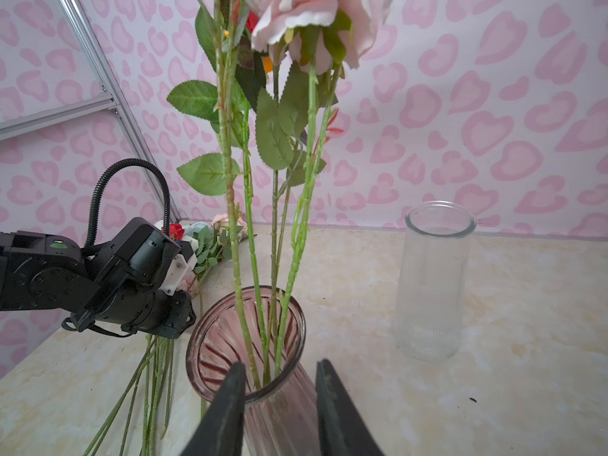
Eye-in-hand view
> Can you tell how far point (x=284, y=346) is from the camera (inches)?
Its depth is about 8.8 in.
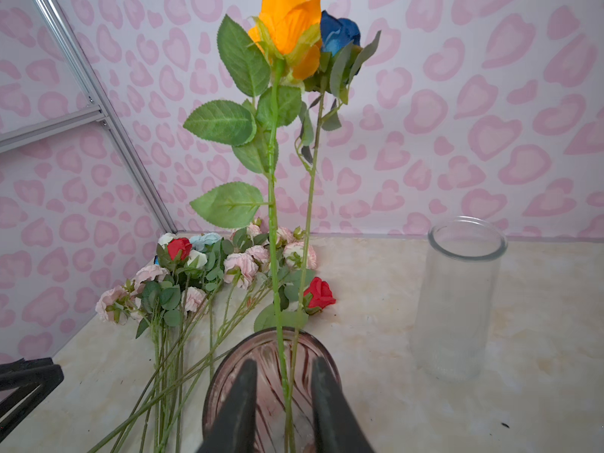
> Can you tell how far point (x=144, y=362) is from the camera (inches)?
Its depth is about 18.1 in.
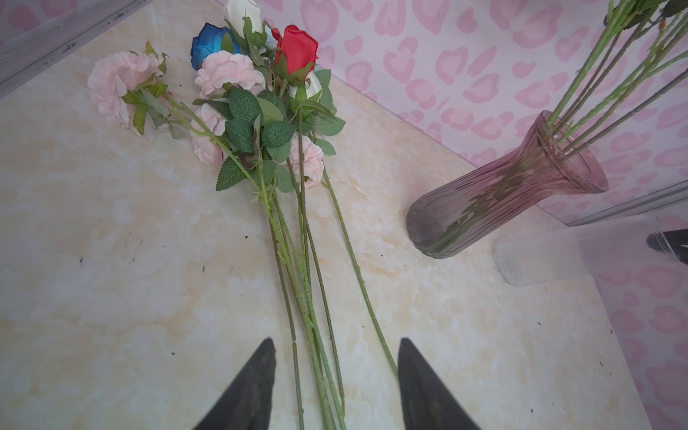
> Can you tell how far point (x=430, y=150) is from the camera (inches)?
Its depth is about 21.2 in.
